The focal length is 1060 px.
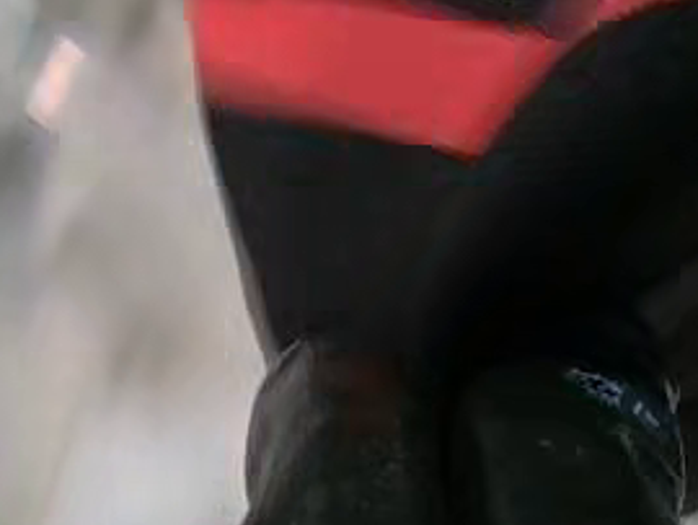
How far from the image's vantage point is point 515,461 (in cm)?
6.7

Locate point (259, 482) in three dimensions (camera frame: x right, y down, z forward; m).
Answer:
(-0.006, 0.016, 0.075)

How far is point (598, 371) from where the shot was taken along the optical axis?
76 millimetres

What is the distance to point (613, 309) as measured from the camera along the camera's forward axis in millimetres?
77

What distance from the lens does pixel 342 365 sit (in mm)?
77

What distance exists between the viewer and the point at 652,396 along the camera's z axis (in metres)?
0.076

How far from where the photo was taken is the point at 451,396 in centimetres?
7.6

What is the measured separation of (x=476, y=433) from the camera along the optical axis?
0.071 metres

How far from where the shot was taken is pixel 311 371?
79 millimetres

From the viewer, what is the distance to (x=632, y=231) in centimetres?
7.8

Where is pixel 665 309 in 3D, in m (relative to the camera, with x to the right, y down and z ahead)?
(0.025, 0.004, 0.082)
